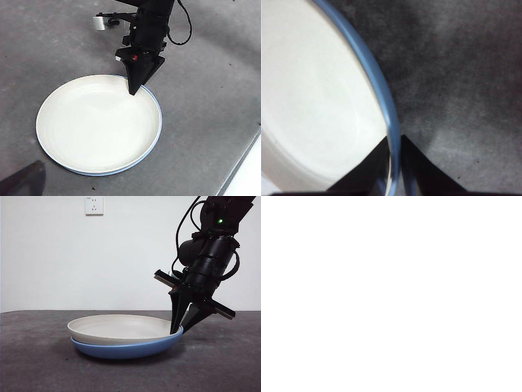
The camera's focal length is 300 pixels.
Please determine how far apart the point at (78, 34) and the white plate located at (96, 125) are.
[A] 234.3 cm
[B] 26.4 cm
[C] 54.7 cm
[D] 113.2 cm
B
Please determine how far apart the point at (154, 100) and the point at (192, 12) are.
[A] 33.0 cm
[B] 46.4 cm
A
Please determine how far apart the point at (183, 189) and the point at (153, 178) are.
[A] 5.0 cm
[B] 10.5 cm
A
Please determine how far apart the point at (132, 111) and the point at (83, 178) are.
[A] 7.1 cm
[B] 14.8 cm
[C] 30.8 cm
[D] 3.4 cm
B
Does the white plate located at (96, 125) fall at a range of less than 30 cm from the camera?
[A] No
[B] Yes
A
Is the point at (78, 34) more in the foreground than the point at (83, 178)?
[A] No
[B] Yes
A
